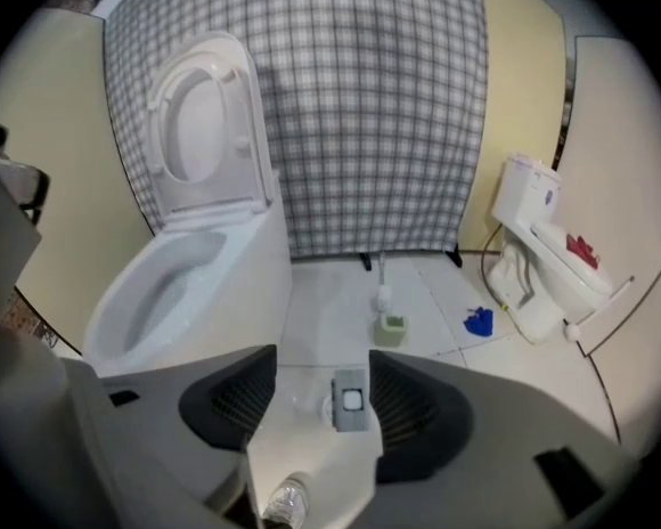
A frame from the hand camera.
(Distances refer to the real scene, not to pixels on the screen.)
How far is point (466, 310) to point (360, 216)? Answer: About 67.0 cm.
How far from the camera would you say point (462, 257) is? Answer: About 96.3 cm.
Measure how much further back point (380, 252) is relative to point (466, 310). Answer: About 28.9 cm.
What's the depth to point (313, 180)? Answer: About 67.5 cm.
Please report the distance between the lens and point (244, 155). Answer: About 35.9 cm.
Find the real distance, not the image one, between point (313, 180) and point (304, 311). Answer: About 55.3 cm.
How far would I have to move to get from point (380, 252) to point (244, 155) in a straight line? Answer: About 80.7 cm.
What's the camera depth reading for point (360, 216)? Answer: About 79.4 cm.
